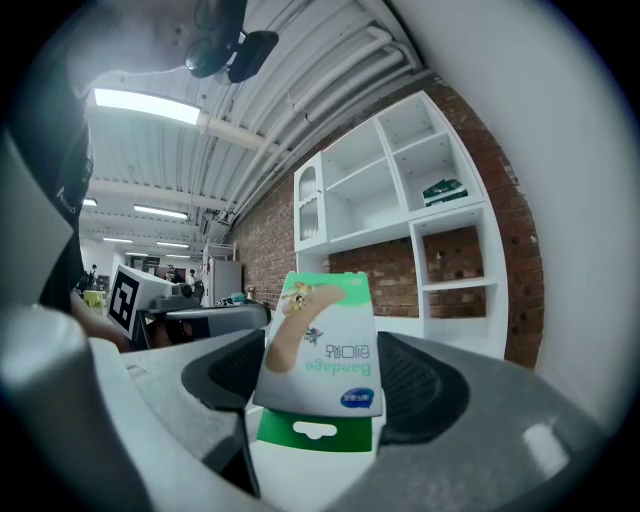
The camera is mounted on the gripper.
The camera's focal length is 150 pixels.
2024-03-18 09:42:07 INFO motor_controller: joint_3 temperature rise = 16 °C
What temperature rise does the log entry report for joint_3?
The log entry reports a temperature rise of 16 °C for joint_3.

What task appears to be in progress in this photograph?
Gripping a small package

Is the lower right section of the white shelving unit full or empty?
The lower right section of the shelving unit is empty.

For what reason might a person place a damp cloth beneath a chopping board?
A damp cloth keeps the chopping board from sliding during use.

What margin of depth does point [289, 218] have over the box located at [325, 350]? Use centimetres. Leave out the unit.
171.9

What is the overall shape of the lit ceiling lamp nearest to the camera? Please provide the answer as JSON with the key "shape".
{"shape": "rectangular"}

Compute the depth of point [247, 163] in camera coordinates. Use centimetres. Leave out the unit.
215.1

